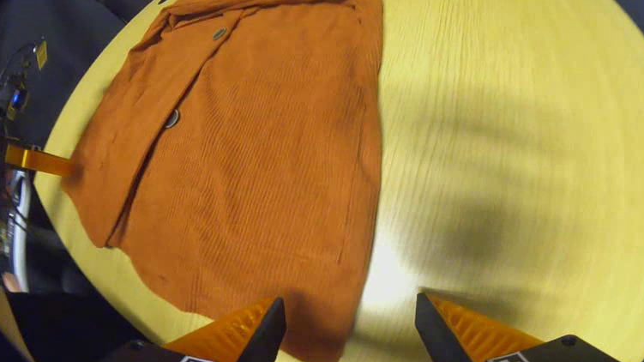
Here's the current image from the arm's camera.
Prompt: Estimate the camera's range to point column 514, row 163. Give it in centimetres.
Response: 14.5 cm.

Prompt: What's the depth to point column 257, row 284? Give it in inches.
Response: 6.3 in.

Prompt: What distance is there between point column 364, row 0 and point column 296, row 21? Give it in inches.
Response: 2.9 in.

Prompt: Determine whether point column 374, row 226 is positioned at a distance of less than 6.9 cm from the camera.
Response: Nope.

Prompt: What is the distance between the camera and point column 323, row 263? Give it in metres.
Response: 0.155 m.

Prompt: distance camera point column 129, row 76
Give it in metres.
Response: 0.316 m.

